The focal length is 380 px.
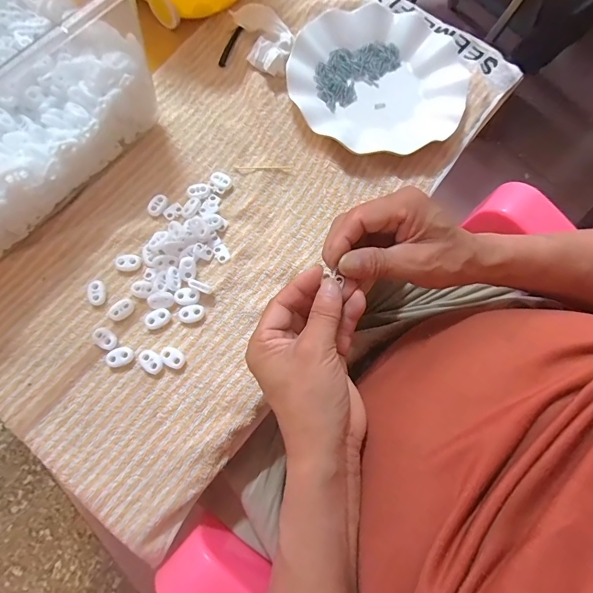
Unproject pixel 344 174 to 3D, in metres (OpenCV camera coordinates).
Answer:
(0.047, -0.120, 0.376)

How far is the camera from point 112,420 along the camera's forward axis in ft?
1.031

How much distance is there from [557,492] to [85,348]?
1.142 ft

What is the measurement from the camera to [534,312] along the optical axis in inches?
12.35

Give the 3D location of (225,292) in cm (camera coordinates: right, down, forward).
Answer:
(-6.5, -0.4, 34.7)

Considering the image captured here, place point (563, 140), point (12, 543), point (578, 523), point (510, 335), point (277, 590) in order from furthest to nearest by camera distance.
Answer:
point (563, 140), point (12, 543), point (510, 335), point (277, 590), point (578, 523)

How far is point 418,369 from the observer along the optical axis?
286mm

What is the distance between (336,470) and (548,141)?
1.145 metres

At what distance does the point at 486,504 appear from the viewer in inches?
8.17

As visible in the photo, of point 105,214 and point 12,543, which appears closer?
point 105,214

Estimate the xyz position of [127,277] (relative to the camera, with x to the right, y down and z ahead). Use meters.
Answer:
(-0.154, -0.018, 0.347)

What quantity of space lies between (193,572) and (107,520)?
0.256 feet

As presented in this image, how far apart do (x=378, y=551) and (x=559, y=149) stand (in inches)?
45.80

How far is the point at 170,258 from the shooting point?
34.5cm

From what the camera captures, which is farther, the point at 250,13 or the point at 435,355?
the point at 250,13

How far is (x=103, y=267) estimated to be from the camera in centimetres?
34.9

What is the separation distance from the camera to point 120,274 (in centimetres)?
34.7

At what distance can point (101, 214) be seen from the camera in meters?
0.362

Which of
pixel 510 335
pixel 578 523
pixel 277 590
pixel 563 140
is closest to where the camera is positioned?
pixel 578 523

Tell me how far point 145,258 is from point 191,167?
4.14 inches

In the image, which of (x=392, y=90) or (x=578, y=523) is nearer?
(x=578, y=523)

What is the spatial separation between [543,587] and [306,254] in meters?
0.272

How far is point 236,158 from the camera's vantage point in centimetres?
38.3
